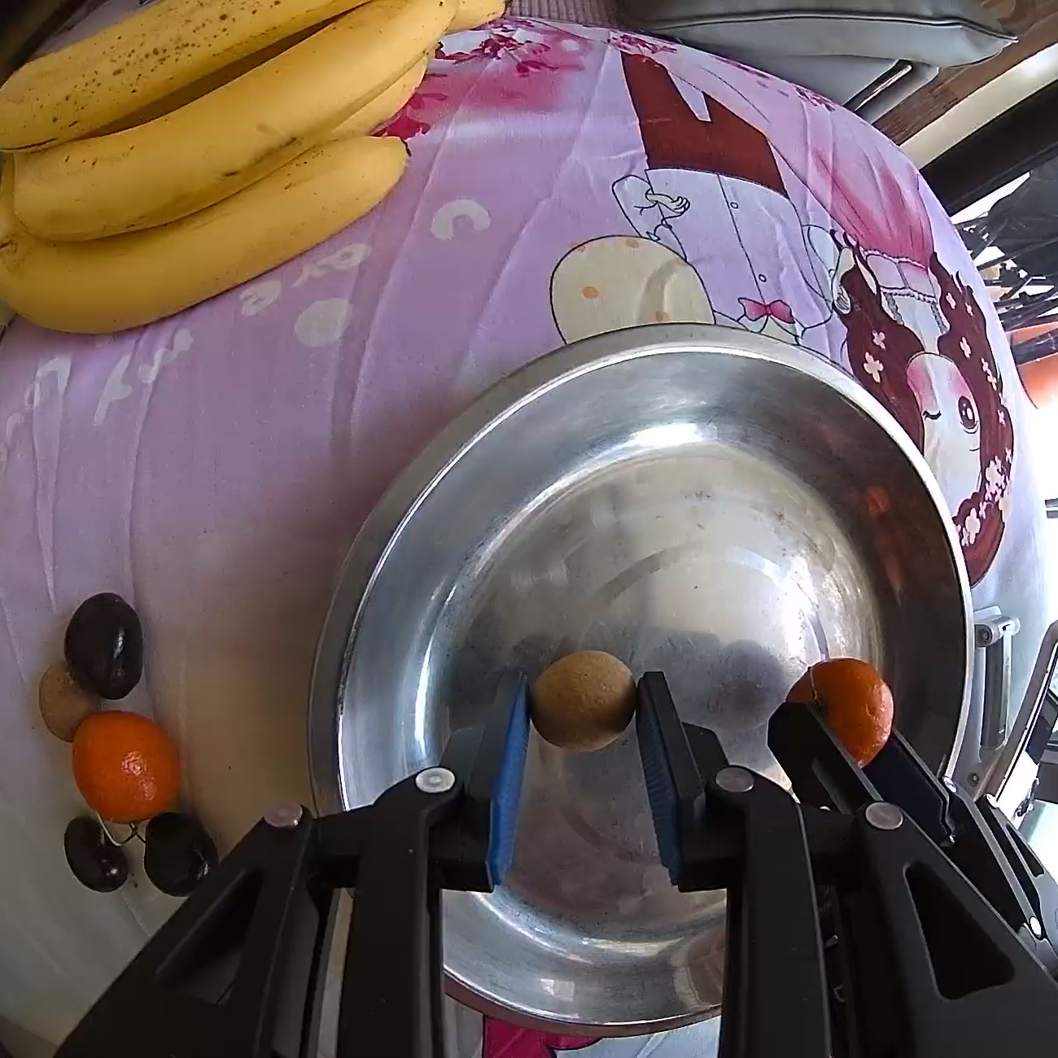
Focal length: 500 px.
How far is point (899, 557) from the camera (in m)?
0.172
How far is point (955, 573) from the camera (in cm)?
16.0
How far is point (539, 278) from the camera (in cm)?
14.5
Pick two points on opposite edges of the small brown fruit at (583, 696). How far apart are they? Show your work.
Physical size ≈ 2.5 cm
Edge pixels: (583, 650), (583, 751)
Size in pixels = 751 - 650 = 101 px
